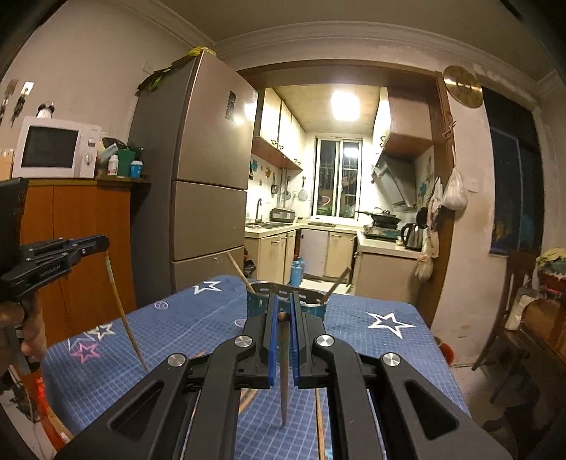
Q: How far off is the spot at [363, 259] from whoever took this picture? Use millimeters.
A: 1524 millimeters
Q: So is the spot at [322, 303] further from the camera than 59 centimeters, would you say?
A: no
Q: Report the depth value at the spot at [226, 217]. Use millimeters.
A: 1170 millimeters
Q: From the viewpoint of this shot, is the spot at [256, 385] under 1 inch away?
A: no
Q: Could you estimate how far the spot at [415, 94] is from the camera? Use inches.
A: 47.4 inches
